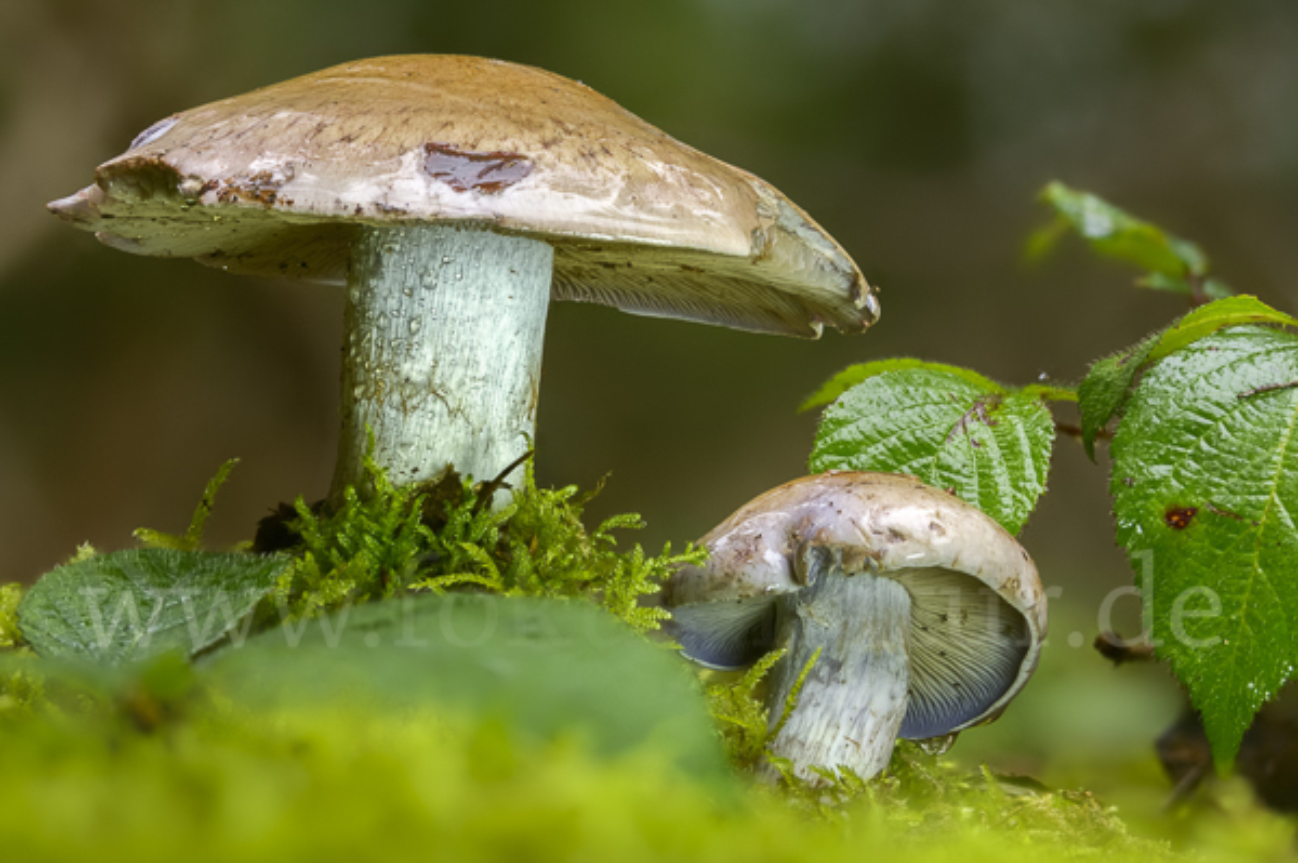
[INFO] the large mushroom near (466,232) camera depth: 7 inches
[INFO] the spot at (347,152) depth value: 5 inches
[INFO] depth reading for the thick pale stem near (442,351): 7 inches
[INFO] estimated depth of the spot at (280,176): 5 inches
